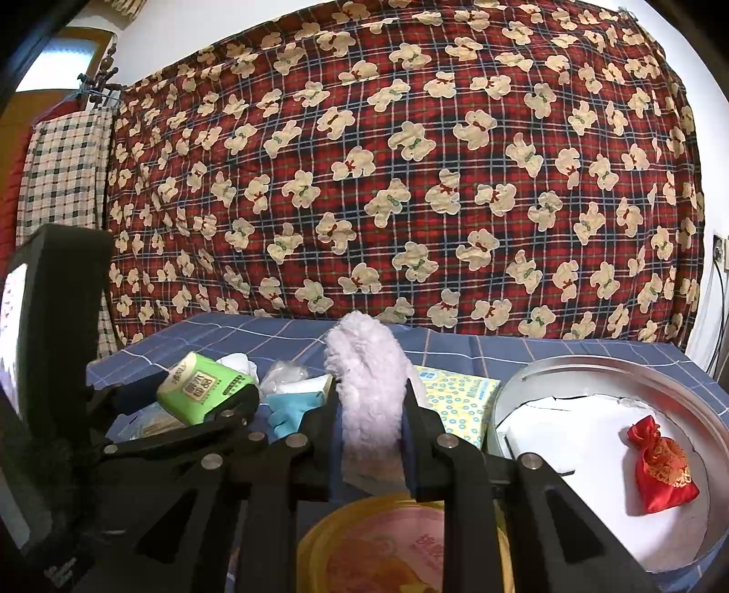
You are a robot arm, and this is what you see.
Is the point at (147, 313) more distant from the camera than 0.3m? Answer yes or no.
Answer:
yes
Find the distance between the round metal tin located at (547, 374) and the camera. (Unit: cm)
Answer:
Somewhere near 24.6cm.
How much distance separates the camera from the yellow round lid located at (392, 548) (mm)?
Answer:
Approximately 96mm.
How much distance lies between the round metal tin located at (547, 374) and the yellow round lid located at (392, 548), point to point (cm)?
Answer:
approx 23.7cm
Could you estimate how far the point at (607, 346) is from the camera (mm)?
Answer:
The point at (607, 346) sits about 392mm away.
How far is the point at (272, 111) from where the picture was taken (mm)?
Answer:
Somewhere near 433mm.
